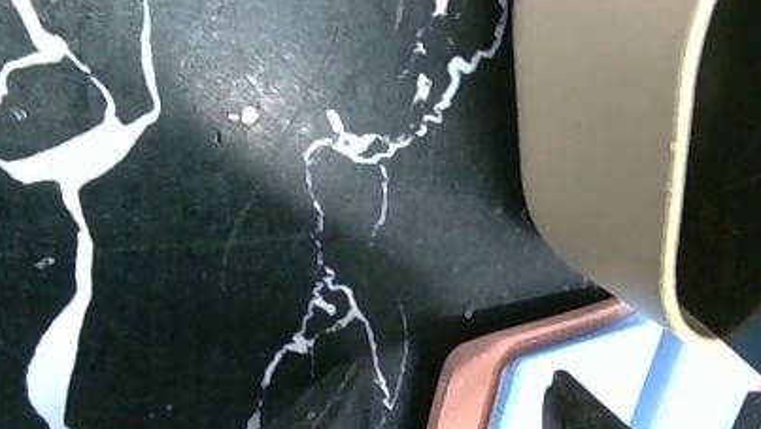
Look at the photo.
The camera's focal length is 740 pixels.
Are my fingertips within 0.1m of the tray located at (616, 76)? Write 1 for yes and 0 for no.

1

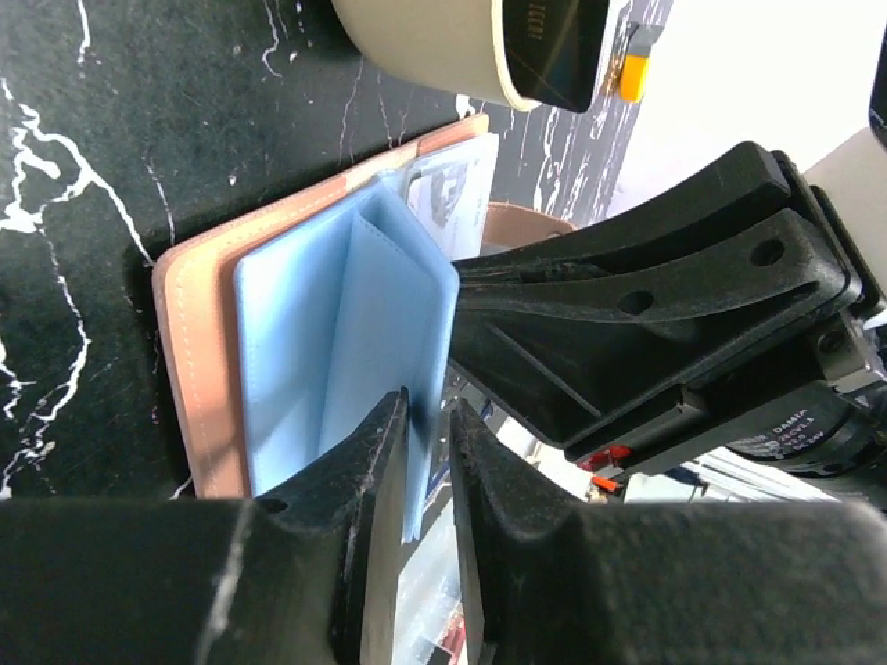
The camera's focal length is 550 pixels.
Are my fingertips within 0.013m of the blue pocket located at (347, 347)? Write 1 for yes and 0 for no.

0

